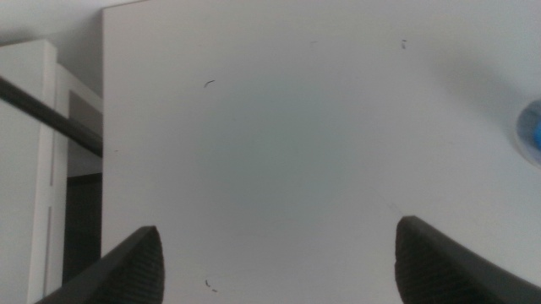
### how far sideways is the cup located at [533, 134] from the tool tip
Roughly 28.1 centimetres to the right.

### How far forward of the tool tip is the cup located at [533, 134], along the tool axis?
Estimated 29.5 centimetres.

